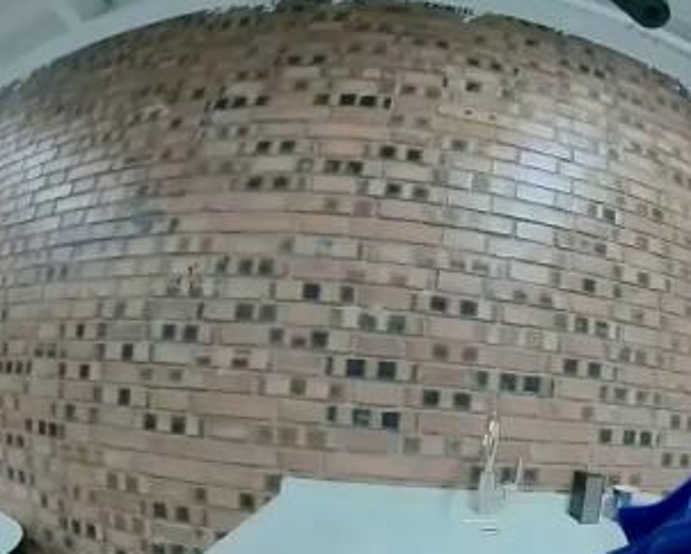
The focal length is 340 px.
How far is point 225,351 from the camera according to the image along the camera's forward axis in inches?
36.85

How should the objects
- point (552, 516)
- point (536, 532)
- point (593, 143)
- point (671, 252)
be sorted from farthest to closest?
1. point (593, 143)
2. point (671, 252)
3. point (552, 516)
4. point (536, 532)

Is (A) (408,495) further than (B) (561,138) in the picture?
No

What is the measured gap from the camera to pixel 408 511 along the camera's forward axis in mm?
641

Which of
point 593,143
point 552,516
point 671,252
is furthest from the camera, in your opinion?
point 593,143

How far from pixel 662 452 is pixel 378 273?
3.153 ft

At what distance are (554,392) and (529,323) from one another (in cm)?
19.6

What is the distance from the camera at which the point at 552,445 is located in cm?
69.1

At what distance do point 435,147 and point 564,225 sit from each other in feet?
1.391

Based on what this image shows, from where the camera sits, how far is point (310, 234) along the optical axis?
3.254 feet

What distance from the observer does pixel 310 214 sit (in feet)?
3.320

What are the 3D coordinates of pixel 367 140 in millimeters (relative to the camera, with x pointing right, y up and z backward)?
(48, 393, -1061)

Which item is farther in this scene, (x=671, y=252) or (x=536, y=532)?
(x=671, y=252)

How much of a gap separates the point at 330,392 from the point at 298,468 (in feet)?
0.687

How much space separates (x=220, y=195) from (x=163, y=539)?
0.973 meters

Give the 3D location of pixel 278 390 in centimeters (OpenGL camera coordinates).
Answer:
(-17.9, -27.2, -87.5)

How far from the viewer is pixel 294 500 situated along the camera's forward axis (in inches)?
27.20

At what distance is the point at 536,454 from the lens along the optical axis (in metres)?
0.692

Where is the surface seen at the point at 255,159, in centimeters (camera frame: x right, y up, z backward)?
(-26.8, 34.7, -111.0)

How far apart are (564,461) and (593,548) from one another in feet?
0.893

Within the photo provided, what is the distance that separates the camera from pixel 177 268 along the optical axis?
1044 mm

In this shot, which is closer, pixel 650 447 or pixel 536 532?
pixel 536 532

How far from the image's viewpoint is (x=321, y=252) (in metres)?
0.968
